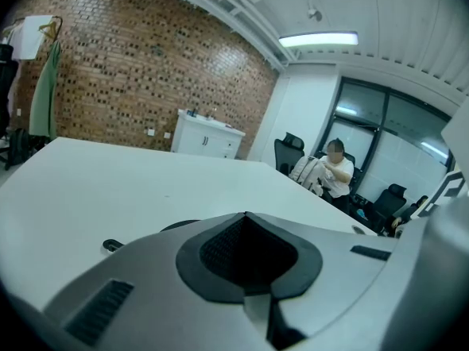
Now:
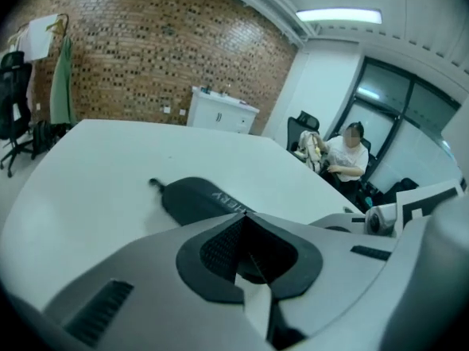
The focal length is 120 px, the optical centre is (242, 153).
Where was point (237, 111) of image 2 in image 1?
[223, 135]
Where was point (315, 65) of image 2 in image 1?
[296, 88]
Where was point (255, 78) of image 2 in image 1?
[240, 102]
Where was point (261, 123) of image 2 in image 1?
[247, 146]
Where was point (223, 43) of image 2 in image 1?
[210, 67]
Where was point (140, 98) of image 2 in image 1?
[123, 118]
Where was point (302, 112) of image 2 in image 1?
[287, 133]
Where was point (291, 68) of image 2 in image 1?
[273, 92]
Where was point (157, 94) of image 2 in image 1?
[142, 115]
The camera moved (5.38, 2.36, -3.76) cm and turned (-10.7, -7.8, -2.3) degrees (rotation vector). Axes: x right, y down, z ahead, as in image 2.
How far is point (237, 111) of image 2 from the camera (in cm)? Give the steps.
In image 1: (223, 135)
Lens distortion: small
With the camera's turn undone = (223, 135) rotated by (10.7, 7.8, 2.3) degrees = (240, 111)
Parallax in x = 240 - 237 = 3 px, too small to triangulate
Depth by eye: about 172.2 cm
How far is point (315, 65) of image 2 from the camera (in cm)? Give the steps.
In image 1: (296, 88)
Lens distortion: too large to triangulate
Depth by eye: about 177.8 cm
